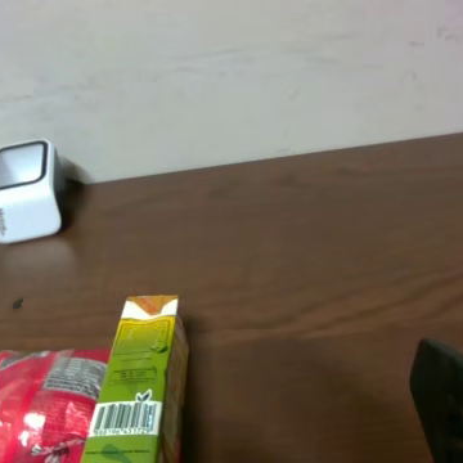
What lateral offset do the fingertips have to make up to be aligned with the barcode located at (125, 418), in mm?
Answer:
36 left
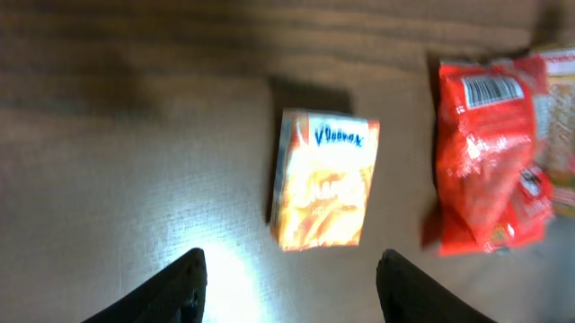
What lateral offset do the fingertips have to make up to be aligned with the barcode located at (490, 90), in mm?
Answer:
132 right
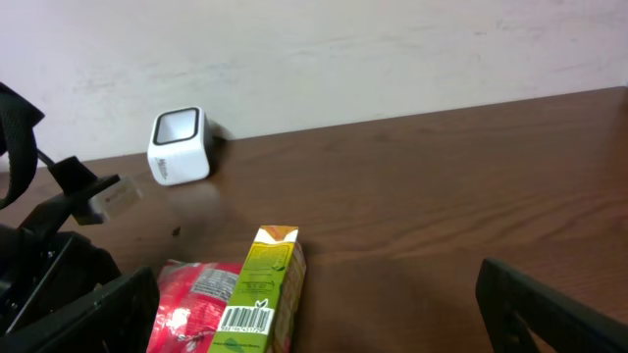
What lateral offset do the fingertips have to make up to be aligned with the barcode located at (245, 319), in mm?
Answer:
45 left
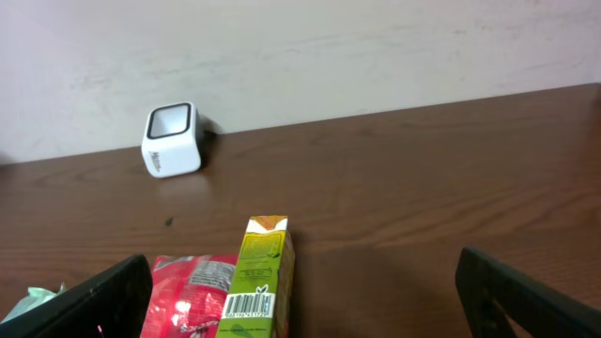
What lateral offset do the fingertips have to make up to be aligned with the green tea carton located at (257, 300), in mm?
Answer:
28 left
